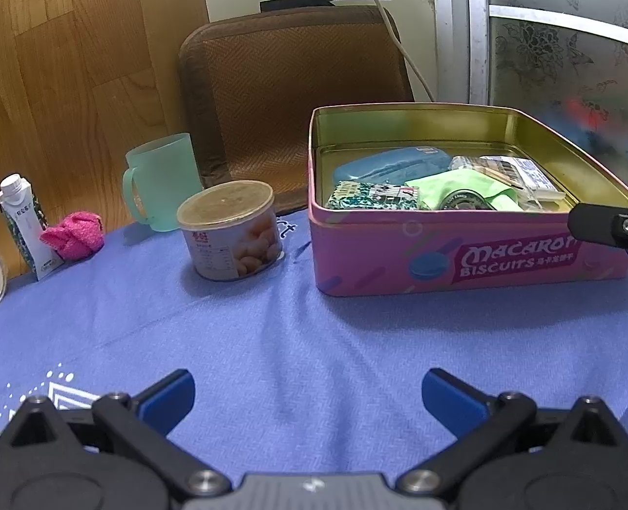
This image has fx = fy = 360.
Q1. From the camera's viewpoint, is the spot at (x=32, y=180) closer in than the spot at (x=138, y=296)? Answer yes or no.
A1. no

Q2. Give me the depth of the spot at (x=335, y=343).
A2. 9.0 inches

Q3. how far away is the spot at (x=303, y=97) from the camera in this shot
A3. 19.8 inches

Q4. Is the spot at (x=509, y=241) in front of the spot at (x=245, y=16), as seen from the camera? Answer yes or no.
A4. yes

